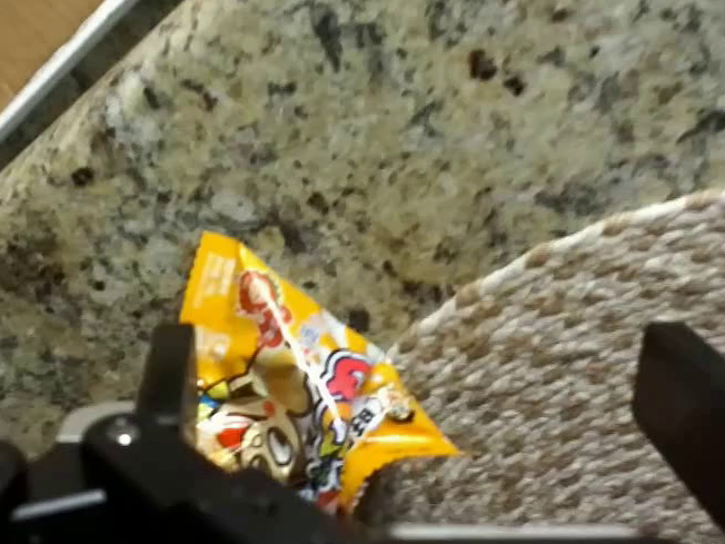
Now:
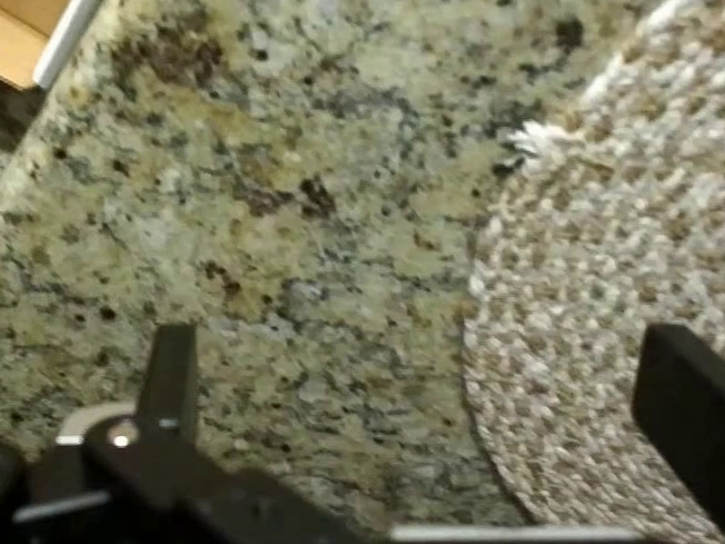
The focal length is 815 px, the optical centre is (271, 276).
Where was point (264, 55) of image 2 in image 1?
[101, 285]
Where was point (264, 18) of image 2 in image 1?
[106, 256]
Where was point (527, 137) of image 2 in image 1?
hidden
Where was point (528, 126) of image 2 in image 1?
hidden
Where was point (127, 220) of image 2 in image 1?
out of view
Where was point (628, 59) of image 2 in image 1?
[402, 349]
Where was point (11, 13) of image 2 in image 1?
out of view
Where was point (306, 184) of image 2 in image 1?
hidden
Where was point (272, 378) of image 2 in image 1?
out of view
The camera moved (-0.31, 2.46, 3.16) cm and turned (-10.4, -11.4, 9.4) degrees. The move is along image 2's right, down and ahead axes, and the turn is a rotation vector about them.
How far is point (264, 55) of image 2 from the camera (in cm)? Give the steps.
Same point in image 1: (101, 285)
Lens distortion: small
Corrected for the turn = (101, 285) rotated by (10.4, 11.4, -9.4) degrees = (256, 152)
Shift in y = 152 − 55 = 97 px
Pixels from centre = 152 − 276 = -124 px
Depth = (focal length × move down − pixels from centre × move ahead) ÷ shift = (815 × 2.46 − (-124) × 3.16) ÷ 97 = (2004.9 − (-391.84)) ÷ 97 = 2396.74 ÷ 97 = 24.7 cm
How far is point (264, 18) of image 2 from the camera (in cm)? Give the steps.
Same point in image 1: (106, 256)
Lens distortion: small
Corrected for the turn = (106, 256) rotated by (10.4, 11.4, -9.4) degrees = (255, 122)
Shift in y = 122 − 18 = 104 px
Pixels from centre = 122 − 276 = -154 px
Depth = (focal length × move down − pixels from centre × move ahead) ÷ shift = (815 × 2.46 − (-154) × 3.16) ÷ 104 = (2004.9 − (-486.64)) ÷ 104 = 2491.54 ÷ 104 = 24.0 cm
